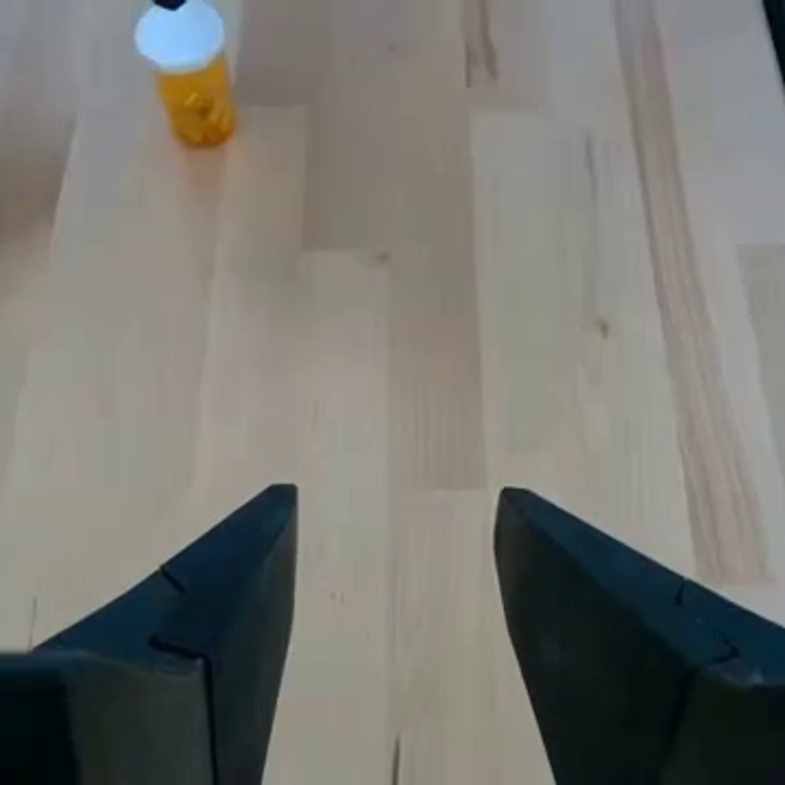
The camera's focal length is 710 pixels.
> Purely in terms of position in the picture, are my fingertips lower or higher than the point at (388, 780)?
higher
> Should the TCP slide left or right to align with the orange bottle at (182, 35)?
left
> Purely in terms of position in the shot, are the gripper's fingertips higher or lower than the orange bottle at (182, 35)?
lower
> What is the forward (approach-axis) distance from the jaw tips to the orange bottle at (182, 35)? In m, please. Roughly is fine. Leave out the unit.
0.30
